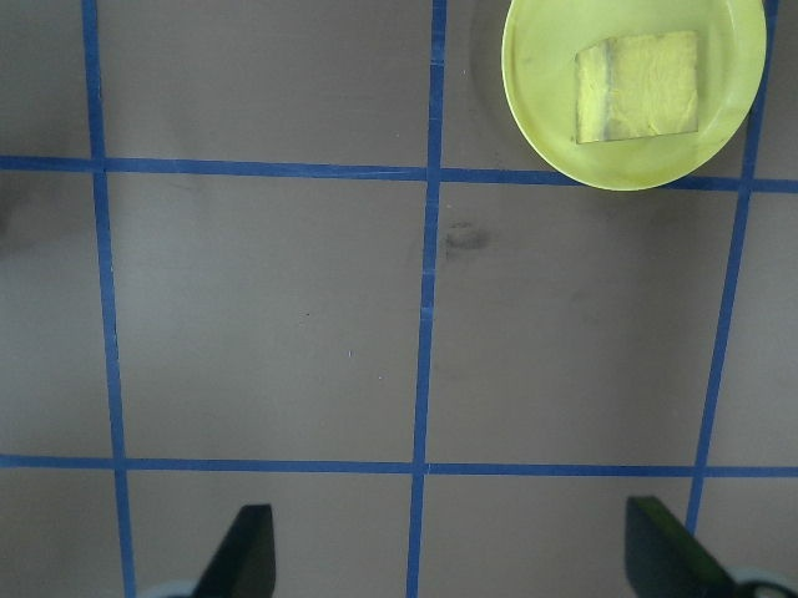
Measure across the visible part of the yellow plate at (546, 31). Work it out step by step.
Real span ≈ 17.6 cm
Edge pixels: (506, 95), (754, 95)
Span in the image = 754 - 506 = 248 px
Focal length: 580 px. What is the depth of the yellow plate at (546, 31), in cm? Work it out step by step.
Depth = focal length × real span / span in the image = 580 × 17.6 / 248 = 41.2 cm
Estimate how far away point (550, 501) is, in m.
0.49
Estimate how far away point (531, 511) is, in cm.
49.2
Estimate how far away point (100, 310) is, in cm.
44.2
